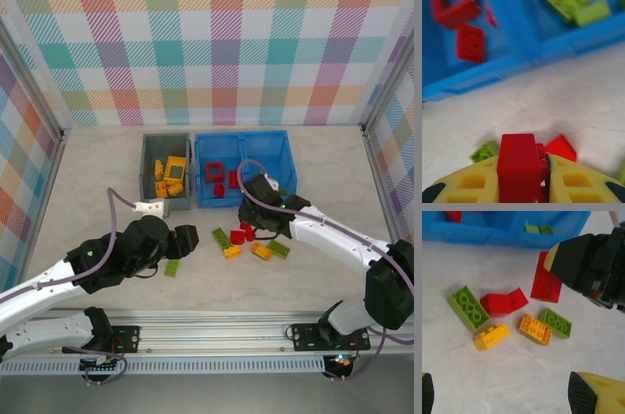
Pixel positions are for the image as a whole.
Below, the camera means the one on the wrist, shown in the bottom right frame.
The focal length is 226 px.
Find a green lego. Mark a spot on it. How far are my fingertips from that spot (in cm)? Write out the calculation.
Where the fingertips would meet: pixel (500, 384), depth ≈ 9.3 cm
Green lego: pixel (468, 308), depth ≈ 34.2 cm
Ahead = object depth − fingertip depth = 34.2 − 9.3 = 24.9 cm
Right of the fingertips ≈ -4.7 cm
Down from the fingertips ≈ -2.2 cm
Distance = √(ahead² + right² + down²) = √(24.9² + (-4.7)² + (-2.2)²) = 25.4 cm
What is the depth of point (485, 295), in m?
0.354
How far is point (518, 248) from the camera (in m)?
0.452
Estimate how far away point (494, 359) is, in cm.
35.1
